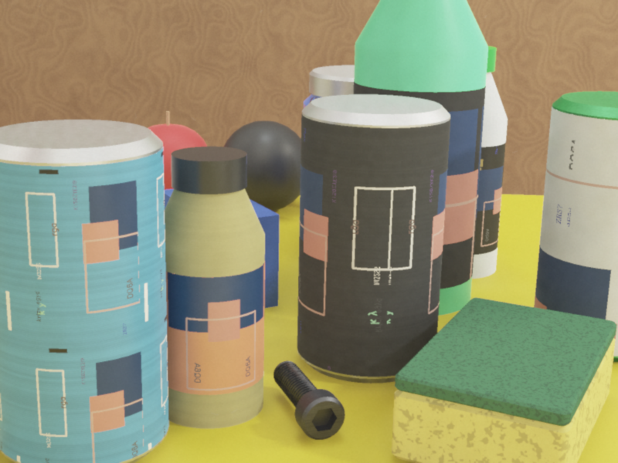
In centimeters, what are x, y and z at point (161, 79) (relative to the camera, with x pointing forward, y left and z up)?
(103.9, 15.5, 16.1)

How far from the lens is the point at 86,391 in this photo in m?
0.35

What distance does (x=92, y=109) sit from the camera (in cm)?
105.1

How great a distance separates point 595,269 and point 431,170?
99 millimetres

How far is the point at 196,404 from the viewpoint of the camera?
15.62 inches

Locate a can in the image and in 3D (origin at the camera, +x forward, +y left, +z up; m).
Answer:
[370,232], at (0.421, -0.026, 0.000)

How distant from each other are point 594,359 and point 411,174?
0.11 meters

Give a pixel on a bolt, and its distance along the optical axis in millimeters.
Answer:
(310, 402), 387 millimeters

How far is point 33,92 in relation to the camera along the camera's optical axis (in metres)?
1.05

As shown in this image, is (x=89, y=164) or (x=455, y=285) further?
(x=455, y=285)

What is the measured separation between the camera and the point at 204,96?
1.04 meters

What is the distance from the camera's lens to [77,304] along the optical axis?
339 mm

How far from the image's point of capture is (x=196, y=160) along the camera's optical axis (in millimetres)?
377

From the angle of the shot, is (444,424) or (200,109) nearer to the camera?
(444,424)

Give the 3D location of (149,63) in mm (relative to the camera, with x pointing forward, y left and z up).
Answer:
(1035, 167, 176)

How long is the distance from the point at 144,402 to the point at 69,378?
0.03 m

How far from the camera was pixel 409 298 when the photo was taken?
1.422ft

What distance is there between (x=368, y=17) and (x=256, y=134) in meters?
0.36

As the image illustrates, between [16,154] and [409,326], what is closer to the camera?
[16,154]
